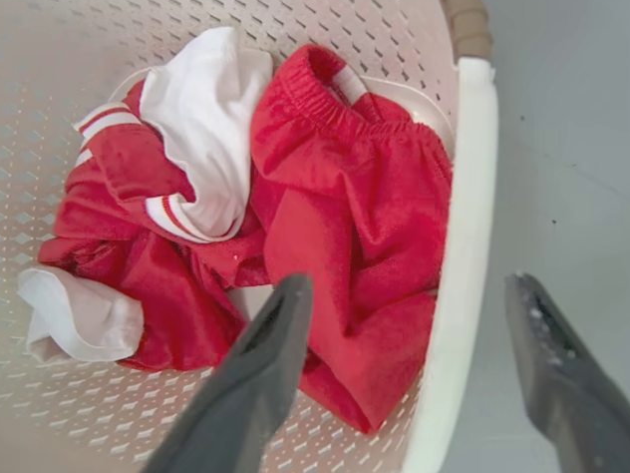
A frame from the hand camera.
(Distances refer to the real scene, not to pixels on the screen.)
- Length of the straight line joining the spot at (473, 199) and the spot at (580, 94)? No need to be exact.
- 189 millimeters
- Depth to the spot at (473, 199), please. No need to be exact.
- 125 millimeters
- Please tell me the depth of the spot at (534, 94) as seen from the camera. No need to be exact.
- 271 millimeters
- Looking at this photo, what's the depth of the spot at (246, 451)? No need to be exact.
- 77 millimeters
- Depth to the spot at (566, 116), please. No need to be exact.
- 264 millimeters
